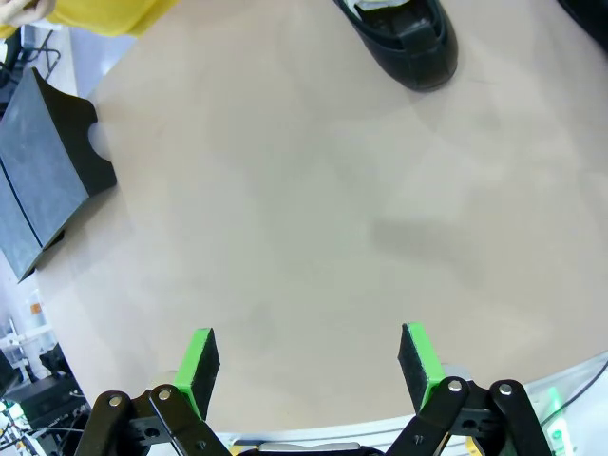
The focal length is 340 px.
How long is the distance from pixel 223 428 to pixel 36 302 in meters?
2.98

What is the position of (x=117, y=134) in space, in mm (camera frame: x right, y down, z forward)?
(-280, -152, 450)

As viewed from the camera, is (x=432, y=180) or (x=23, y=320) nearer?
(x=432, y=180)

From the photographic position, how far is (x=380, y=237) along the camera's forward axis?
1.066 ft

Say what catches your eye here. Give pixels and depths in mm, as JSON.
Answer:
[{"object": "black shoe", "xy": [404, 32], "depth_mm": 192}]

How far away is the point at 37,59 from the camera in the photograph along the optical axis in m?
2.06

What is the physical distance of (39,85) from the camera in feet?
1.20

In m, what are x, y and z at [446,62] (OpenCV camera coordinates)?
(0.109, -0.132, 0.225)

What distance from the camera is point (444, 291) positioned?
30.8 cm

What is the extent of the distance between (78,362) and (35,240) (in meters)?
0.31

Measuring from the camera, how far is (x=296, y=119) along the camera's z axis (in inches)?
13.31

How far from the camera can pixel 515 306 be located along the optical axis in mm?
281

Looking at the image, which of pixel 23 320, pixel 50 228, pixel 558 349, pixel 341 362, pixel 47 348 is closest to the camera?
pixel 558 349

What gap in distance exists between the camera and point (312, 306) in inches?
14.44

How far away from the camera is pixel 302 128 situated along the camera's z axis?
0.34 metres

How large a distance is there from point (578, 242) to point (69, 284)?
80.3cm

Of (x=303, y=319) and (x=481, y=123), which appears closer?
(x=481, y=123)

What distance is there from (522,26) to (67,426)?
3425 mm
